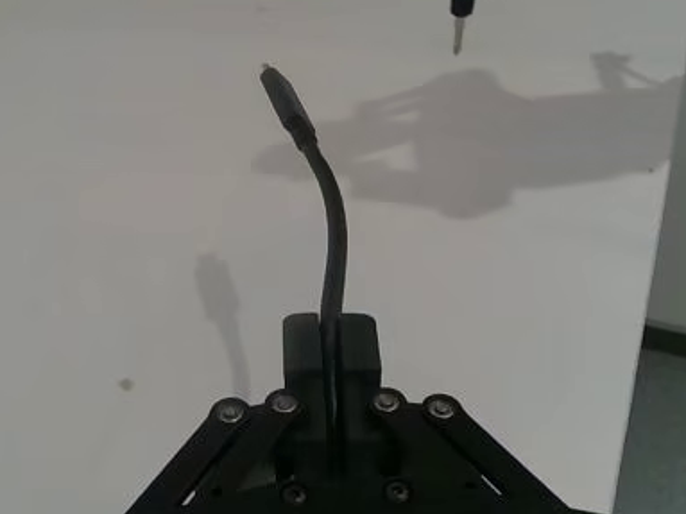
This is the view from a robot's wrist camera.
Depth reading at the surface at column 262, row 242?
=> 30.7 centimetres
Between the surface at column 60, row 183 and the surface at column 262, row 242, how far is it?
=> 12.3 centimetres
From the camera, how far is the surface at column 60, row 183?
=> 35.4 centimetres
